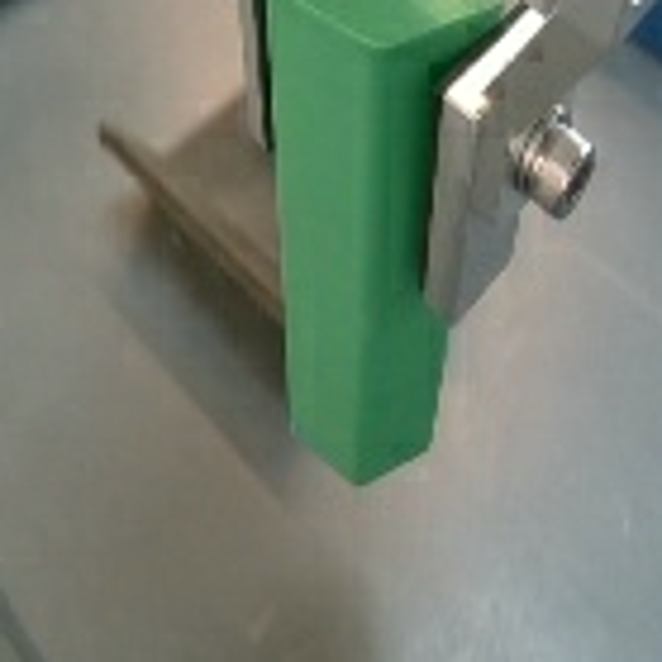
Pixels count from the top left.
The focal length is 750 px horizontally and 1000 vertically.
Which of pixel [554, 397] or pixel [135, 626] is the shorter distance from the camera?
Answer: pixel [135, 626]
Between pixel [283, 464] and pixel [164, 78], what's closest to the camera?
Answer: pixel [283, 464]
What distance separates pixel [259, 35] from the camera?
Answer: ~13.9 cm
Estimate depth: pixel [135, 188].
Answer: ~35.7 cm
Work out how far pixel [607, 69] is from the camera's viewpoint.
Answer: ~39.3 cm
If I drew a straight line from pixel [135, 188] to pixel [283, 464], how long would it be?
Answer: ~13.8 cm
